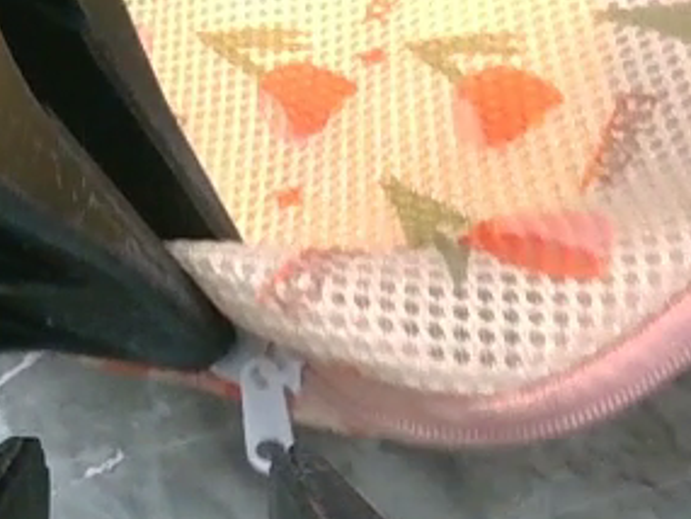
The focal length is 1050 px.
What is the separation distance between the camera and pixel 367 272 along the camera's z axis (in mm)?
160

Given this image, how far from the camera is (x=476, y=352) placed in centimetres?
15.4

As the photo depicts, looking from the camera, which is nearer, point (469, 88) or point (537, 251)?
point (537, 251)

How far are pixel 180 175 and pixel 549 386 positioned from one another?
6.3 centimetres

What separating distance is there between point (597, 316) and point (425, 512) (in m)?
0.082

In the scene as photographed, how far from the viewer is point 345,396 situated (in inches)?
6.57

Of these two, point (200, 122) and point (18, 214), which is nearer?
point (18, 214)

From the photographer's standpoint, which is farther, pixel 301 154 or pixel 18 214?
pixel 301 154

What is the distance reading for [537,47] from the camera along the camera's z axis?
0.209 metres

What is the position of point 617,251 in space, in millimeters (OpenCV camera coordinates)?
(40, -1, 164)

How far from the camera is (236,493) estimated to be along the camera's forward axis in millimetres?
231

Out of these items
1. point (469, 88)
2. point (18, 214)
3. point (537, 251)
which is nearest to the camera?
point (18, 214)

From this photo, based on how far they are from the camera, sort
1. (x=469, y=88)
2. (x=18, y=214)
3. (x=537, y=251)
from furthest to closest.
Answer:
(x=469, y=88) → (x=537, y=251) → (x=18, y=214)

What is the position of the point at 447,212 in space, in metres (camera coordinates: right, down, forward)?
(0.017, -0.008, 0.194)

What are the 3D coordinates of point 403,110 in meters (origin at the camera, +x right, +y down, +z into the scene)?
(0.010, -0.029, 0.210)

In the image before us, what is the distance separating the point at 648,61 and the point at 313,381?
0.085m

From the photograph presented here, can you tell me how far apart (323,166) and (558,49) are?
48 millimetres

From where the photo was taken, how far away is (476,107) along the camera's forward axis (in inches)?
8.08

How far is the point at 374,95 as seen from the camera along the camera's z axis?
0.214 meters

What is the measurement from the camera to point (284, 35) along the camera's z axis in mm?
226

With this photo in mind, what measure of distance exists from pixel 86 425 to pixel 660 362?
0.457 feet

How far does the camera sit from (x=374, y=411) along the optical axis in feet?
0.540
